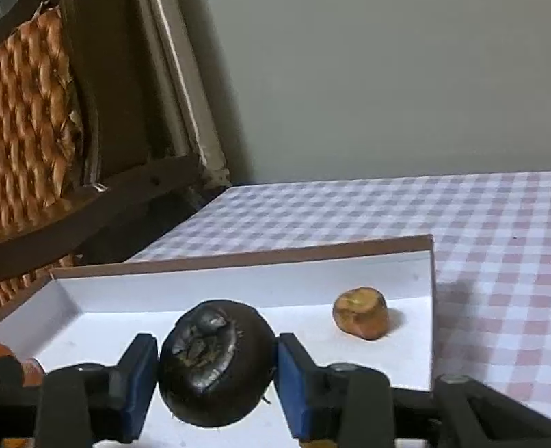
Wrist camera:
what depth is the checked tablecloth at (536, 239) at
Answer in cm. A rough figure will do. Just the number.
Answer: 37
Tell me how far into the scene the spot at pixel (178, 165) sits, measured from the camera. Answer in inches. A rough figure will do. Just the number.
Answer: 28
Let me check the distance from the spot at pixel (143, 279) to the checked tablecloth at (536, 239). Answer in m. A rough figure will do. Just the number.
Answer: 0.32
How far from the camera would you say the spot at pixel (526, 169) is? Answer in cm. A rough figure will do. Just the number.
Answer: 55
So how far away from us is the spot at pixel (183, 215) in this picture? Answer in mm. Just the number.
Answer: 721
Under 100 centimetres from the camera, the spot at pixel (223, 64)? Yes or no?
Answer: yes
